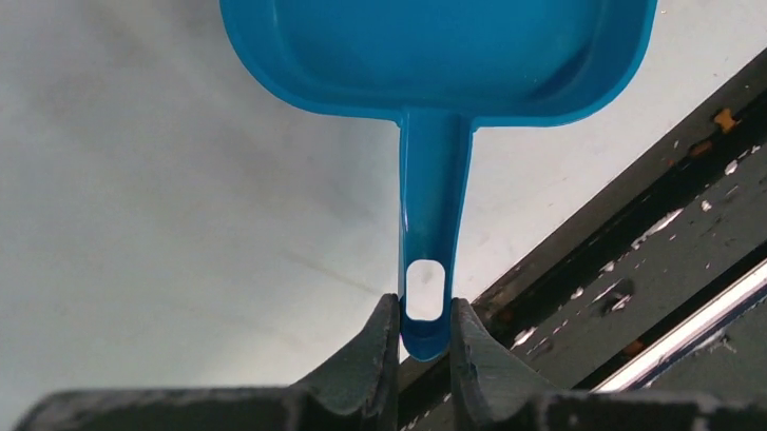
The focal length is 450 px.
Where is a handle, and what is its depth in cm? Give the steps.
Position in the image: (435, 131)
Opposite edges: (425, 361), (437, 111)
Size in the image = √((437 - 425)² + (361 - 111)²) = 250 px
Actual size ≈ 7.6 cm
Distance from the camera = focal length × actual size / size in the image = 450 × 7.6 / 250 = 13.7 cm
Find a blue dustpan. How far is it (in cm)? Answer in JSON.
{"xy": [451, 67], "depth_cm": 14.2}
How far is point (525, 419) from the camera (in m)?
0.039
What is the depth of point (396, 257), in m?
0.190
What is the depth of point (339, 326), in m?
0.199
